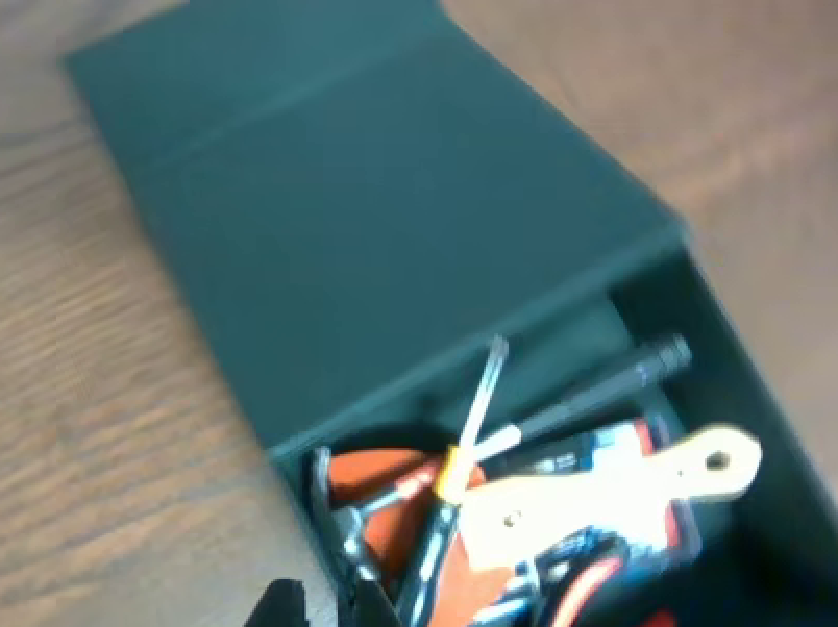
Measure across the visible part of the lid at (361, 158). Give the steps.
True size ~ 19.6 cm
Endpoints: (164, 262), (515, 78)
Size in pixels = sqrt((515 - 164)**2 + (262 - 78)**2) = 396 px
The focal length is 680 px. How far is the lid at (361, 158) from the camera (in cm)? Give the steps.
Depth = focal length * true size / size in pixels = 680 * 19.6 / 396 = 33.7 cm
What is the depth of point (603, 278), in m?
0.276
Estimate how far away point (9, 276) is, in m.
0.344
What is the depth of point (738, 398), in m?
0.292
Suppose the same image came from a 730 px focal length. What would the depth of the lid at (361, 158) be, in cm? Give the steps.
Depth = focal length * true size / size in pixels = 730 * 19.6 / 396 = 36.1 cm
